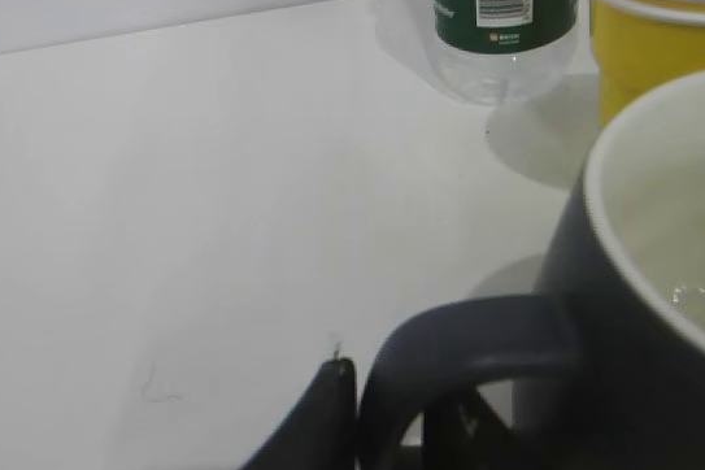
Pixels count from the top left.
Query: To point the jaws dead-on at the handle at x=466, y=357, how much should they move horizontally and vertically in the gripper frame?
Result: 0 in right and 1 in up
